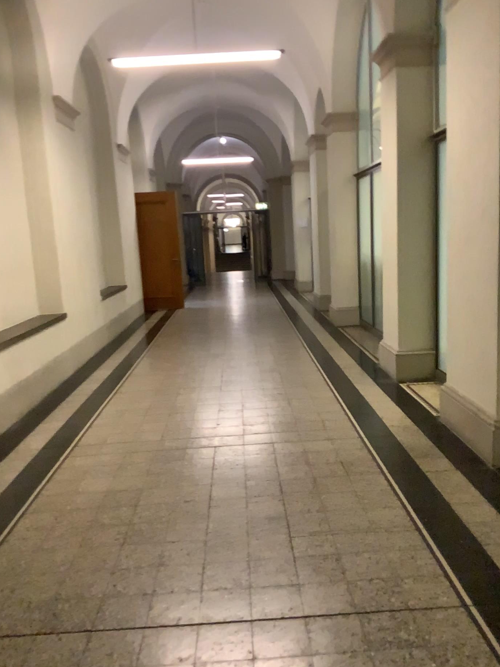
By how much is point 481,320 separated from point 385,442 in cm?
100

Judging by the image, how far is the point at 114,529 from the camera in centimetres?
290

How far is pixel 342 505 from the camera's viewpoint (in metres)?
3.03

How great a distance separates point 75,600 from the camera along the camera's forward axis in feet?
7.74

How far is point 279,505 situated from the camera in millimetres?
3060

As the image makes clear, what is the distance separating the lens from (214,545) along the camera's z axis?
2701mm

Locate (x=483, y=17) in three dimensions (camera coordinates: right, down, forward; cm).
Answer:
(129, -174, 317)

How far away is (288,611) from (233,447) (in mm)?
1728

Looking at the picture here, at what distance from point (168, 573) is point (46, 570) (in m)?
0.56

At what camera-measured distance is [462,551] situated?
8.29 ft

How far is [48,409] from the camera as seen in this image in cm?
485

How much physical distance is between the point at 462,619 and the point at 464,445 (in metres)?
1.71

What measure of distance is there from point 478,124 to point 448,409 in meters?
1.87

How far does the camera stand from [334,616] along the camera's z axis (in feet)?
7.14

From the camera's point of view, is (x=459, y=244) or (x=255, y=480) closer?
(x=255, y=480)

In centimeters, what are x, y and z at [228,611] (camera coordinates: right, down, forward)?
(-8, 107, 224)

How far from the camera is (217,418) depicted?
4.52m

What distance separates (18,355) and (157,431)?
1501mm

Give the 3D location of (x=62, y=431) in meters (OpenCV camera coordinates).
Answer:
(-1.41, 0.74, 4.36)
